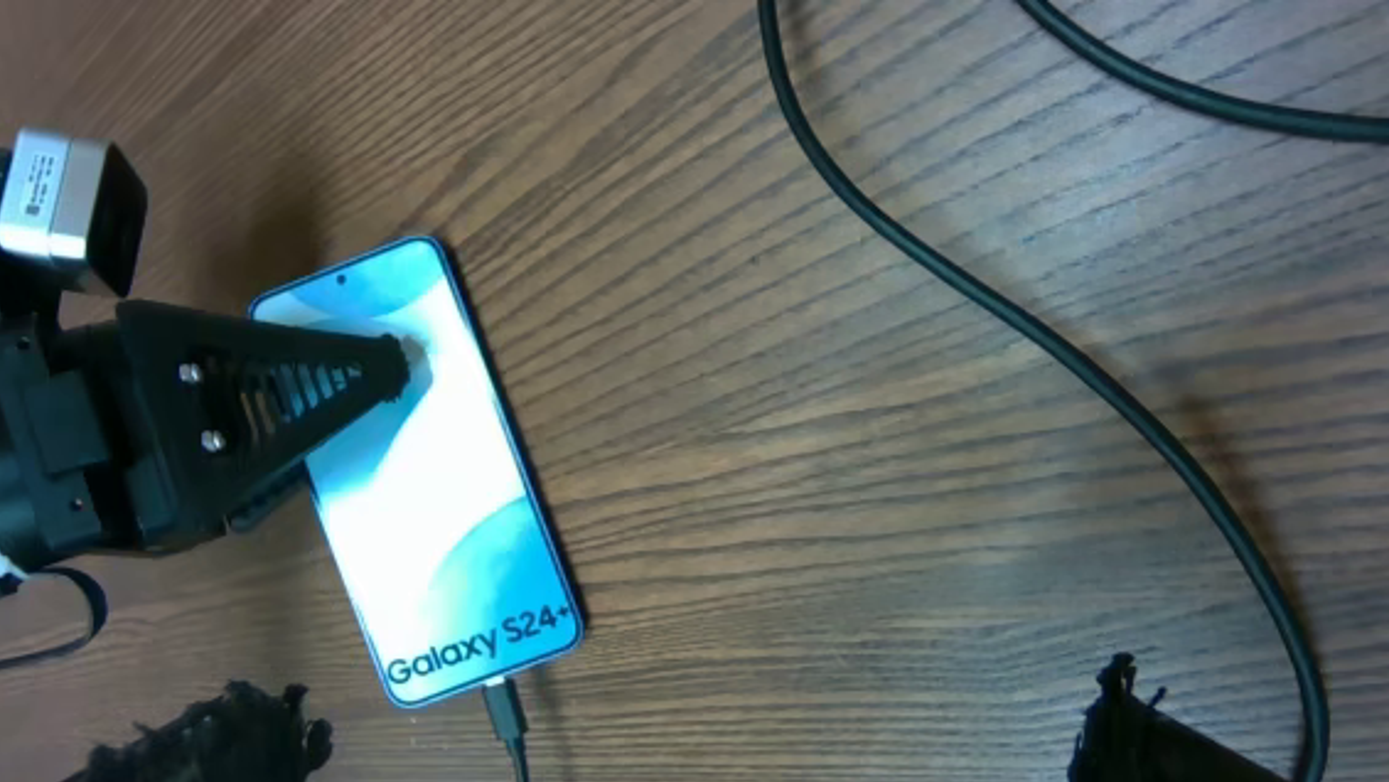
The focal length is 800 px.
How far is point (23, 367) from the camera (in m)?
0.210
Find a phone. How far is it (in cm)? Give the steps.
Pixel: (421, 478)
Edge pixels: (342, 264), (492, 678)
Size in the image = √((492 − 342)² + (678 − 264)²) = 440 px
True size ≈ 16.0 cm
Distance = focal length × true size / size in the image = 800 × 16.0 / 440 = 29.1 cm
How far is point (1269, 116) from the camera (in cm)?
17.0
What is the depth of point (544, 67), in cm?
25.8
